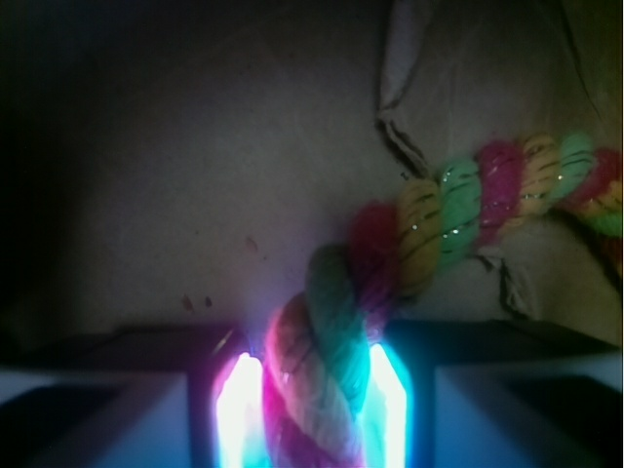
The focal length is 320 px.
1. Camera distance of the point at (331, 171)? Roughly is fine. Use a full sentence.
In this image, the depth of the point at (331, 171) is roughly 68 mm.
2. Could you estimate how far the point at (149, 42) is from the camera? Roughly is fine. Use a full sentence.
From the lens, the point at (149, 42) is about 61 mm away.
3. depth from camera for the point at (97, 103)
Roughly is fine. Use a full sentence.
The camera is separated from the point at (97, 103) by 62 mm.
4. How far off is the point at (574, 66) from whoever took this picture? Roughly is fine. Use a full sentence.
The estimated depth of the point at (574, 66) from the camera is 72 mm.
5. Quick check: how far is the point at (149, 42) from the point at (97, 103)? Roughly is fine. Use a full sentence.
The distance of the point at (149, 42) from the point at (97, 103) is about 16 mm.
6. Compute the norm of the vector from the point at (574, 66) to the point at (331, 171). Roughly is fine. Use a full sentence.
The segment joining the point at (574, 66) and the point at (331, 171) has a length of 69 mm.
